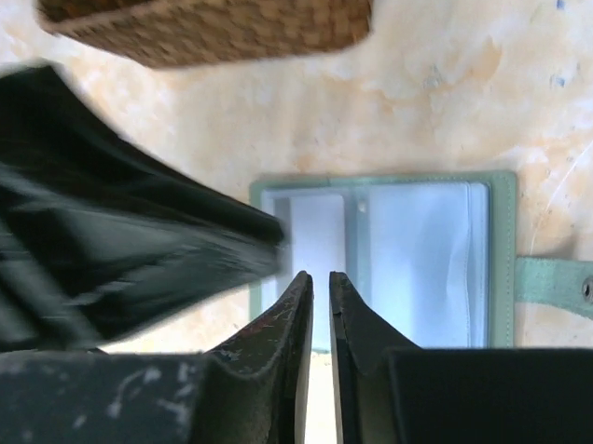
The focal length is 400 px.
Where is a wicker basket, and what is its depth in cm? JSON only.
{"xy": [209, 29], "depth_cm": 21.1}
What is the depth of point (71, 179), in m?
0.137
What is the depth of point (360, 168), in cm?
22.9
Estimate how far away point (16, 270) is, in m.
0.135
